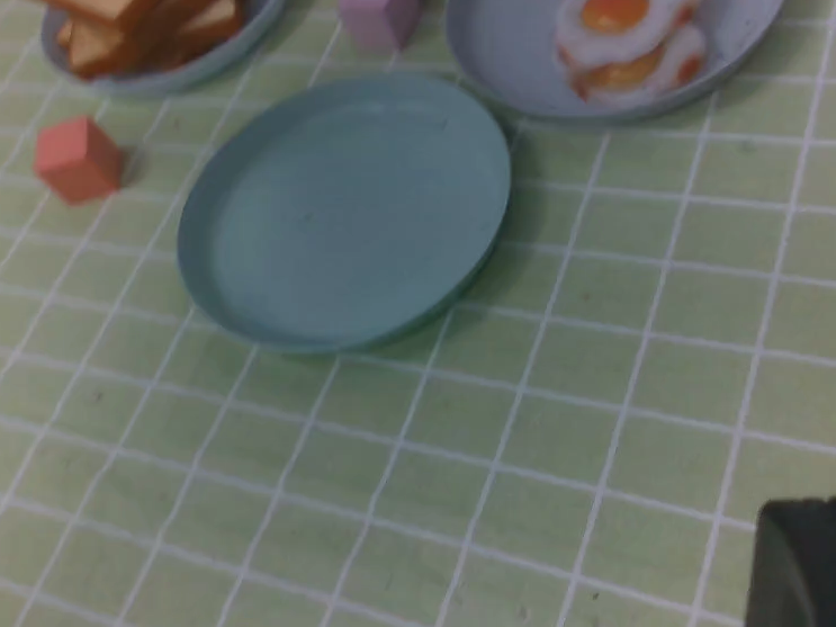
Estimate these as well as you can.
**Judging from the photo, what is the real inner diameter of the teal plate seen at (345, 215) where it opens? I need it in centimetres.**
approximately 18 cm

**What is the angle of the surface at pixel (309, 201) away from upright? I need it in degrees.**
approximately 90 degrees

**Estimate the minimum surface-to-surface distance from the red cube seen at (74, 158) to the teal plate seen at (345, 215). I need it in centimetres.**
approximately 7 cm

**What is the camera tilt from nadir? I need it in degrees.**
approximately 37 degrees

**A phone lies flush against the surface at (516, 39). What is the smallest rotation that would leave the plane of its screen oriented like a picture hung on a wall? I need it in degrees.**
approximately 89 degrees

